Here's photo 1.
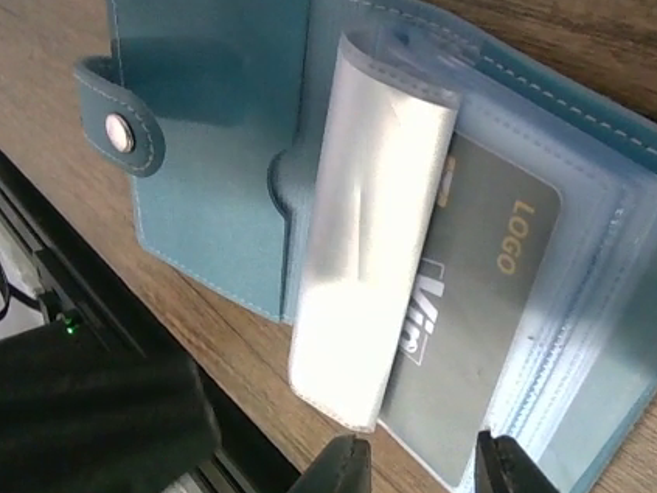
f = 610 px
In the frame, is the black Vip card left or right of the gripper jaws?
right
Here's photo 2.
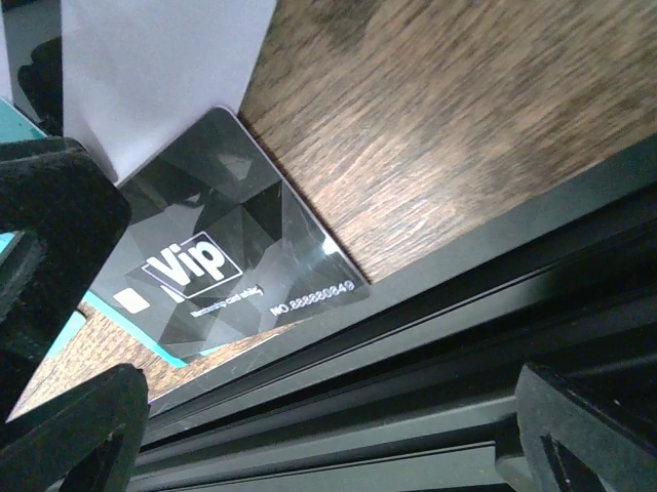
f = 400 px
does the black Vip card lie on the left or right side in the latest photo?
left
